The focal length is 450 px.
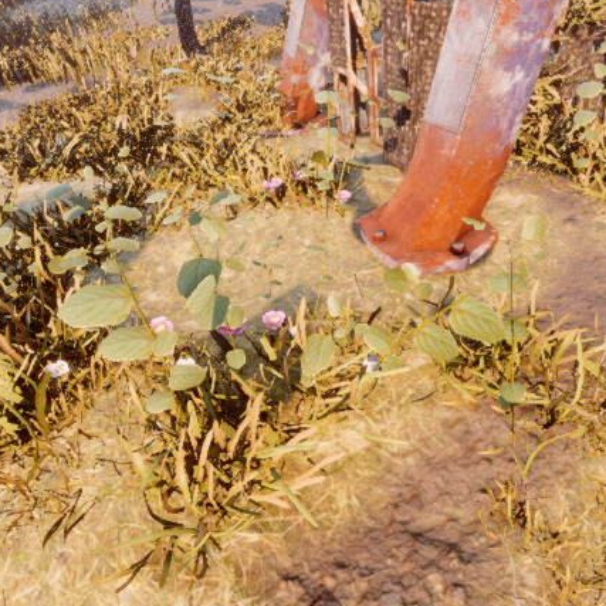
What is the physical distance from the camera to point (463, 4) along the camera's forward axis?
7.18m

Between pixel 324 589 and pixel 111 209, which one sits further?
pixel 111 209

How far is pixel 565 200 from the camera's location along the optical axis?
907 centimetres

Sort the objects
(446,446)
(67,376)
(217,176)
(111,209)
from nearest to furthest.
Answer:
(446,446) → (67,376) → (111,209) → (217,176)

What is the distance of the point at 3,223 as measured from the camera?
36.2ft

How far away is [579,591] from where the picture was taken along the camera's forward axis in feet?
12.5

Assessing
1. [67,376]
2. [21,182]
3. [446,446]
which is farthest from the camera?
[21,182]

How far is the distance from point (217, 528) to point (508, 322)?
12.0ft

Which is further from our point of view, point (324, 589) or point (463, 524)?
point (463, 524)

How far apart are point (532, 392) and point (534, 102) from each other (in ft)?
27.5

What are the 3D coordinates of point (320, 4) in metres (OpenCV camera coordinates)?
(0.51, -8.42, 12.72)

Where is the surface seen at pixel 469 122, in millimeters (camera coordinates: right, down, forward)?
(2735, -2958, 7298)

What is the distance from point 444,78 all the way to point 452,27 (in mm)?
786

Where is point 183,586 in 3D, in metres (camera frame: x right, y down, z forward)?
(-1.12, 2.68, 4.38)

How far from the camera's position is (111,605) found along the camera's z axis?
14.9 feet

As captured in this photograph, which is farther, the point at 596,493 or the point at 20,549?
the point at 20,549

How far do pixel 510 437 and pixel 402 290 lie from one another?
8.27 ft

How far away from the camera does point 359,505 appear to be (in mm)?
5222

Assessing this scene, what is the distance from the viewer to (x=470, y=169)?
763cm

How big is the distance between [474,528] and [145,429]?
369 centimetres

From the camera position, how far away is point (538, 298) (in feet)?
24.3

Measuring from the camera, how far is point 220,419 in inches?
192

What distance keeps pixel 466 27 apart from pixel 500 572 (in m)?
7.58
